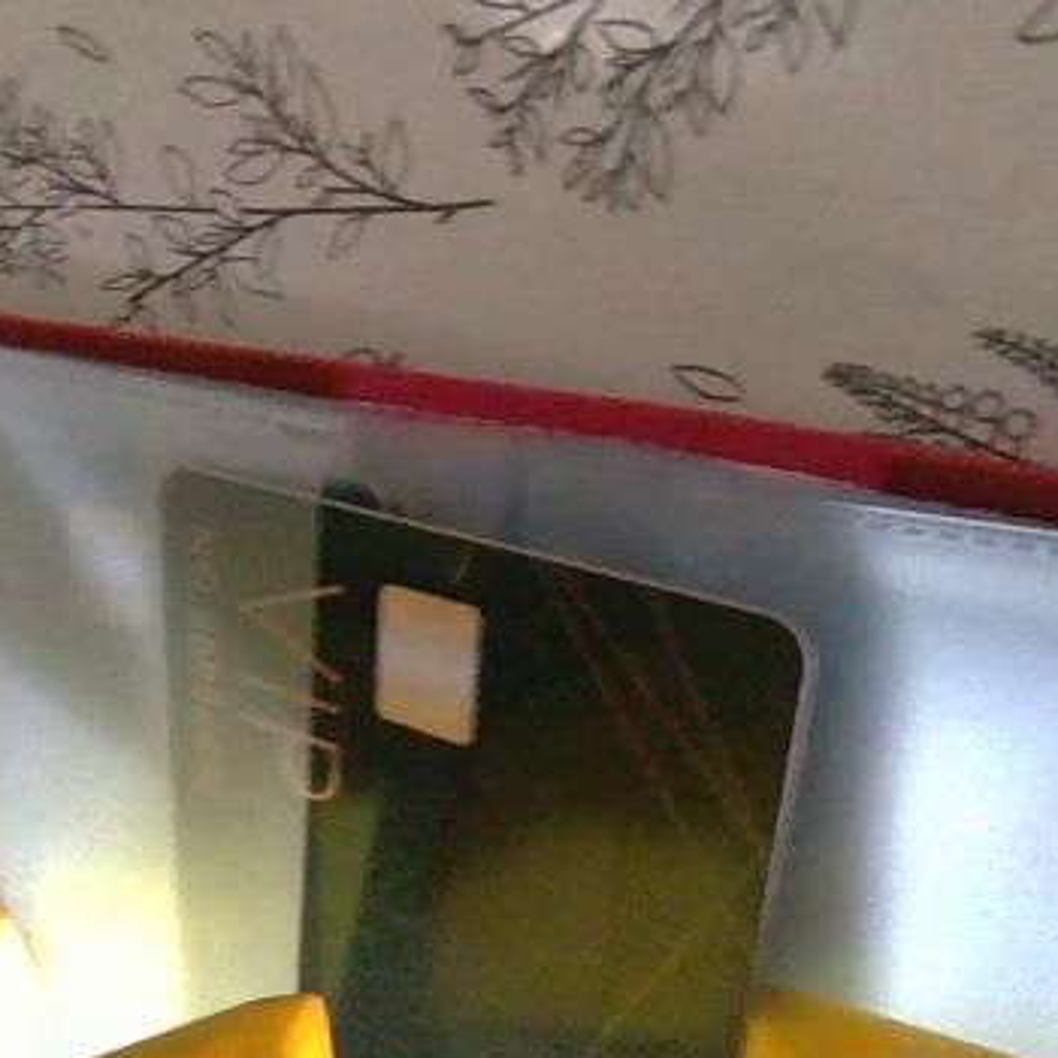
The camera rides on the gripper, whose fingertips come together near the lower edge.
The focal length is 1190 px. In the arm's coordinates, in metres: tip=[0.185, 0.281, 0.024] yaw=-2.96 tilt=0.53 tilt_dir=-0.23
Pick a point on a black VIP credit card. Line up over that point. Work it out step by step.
Black VIP credit card: pixel (527, 754)
Where the gripper would land: (543, 1035)
Gap right in the picture ≈ -0.001 m
Gap up in the picture ≈ 0.025 m
Picture right, in the arm's axes = (cos(yaw), sin(yaw)) = (cos(-2.96), sin(-2.96)) = (-0.984, -0.181)
Picture up, in the arm's axes = (-sin(yaw), cos(yaw)) = (0.181, -0.984)
Move = gap right * picture right + gap up * picture up = -0.001 * (-0.984, -0.181) + 0.025 * (0.181, -0.984) = (0.006, -0.024) m
Target = tip + move = (0.185, 0.281) + (0.006, -0.024) = (0.191, 0.257) m
Distance to move = sqrt(0.006^2 + (-0.024)^2) = 0.025 m
Already lined up (within 0.02 m)? 0.025 >= 0.02, so no
